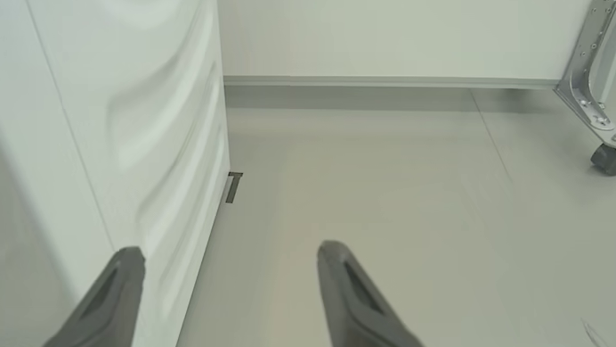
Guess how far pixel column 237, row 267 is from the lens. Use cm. That's 57.4 centimetres.
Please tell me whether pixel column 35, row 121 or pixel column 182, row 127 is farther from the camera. My answer is pixel column 182, row 127.
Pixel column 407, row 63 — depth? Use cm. About 85.0 centimetres from the camera.
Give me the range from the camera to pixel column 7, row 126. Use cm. That's 17.6 centimetres.
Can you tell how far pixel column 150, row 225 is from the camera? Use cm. The depth is 35.1 centimetres.
